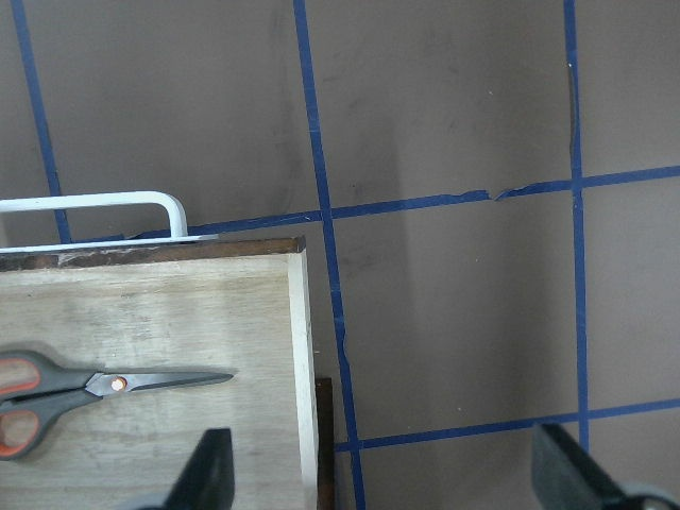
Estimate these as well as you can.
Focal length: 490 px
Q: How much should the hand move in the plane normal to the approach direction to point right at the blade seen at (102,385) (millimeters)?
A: The in-plane displacement from the gripper axis to the blade seen at (102,385) amounts to 183 mm left and 51 mm down.
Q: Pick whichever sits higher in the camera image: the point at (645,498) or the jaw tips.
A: The jaw tips are higher in the camera image.
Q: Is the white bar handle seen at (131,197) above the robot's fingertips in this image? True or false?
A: True.
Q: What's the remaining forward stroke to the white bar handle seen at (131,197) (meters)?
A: Close to 0.159 m.
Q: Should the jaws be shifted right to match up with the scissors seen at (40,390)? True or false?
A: False.
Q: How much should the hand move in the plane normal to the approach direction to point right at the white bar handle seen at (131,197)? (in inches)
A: The gripper should go 5.7 in left and 3.2 in up.
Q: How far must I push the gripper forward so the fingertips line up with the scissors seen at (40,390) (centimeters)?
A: 18.1 cm from the fingertips.
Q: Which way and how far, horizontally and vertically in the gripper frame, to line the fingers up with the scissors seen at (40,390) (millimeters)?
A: The in-plane displacement from the gripper axis to the scissors seen at (40,390) amounts to 224 mm left and 53 mm down.
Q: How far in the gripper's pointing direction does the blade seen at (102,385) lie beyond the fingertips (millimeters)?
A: Looks like 186 mm.
